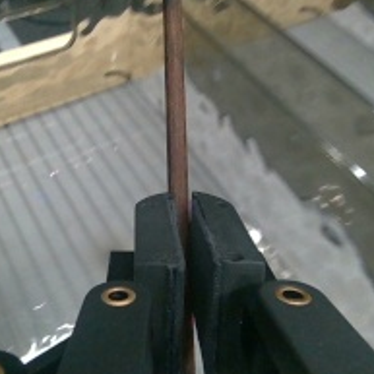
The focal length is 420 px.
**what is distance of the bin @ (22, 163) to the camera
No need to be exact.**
About 23 cm.

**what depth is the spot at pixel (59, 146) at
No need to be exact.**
About 24 cm.

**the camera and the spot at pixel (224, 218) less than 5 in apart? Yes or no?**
Yes.

